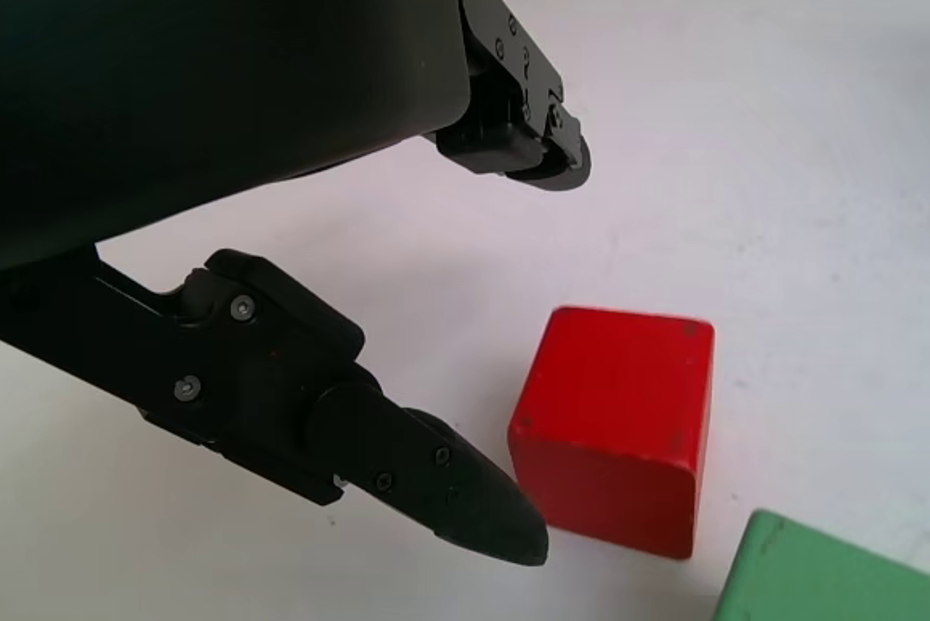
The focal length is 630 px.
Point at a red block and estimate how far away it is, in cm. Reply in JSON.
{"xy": [613, 429], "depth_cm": 16.4}
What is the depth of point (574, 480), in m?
0.176
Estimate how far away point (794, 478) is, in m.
0.192
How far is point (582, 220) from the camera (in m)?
0.308
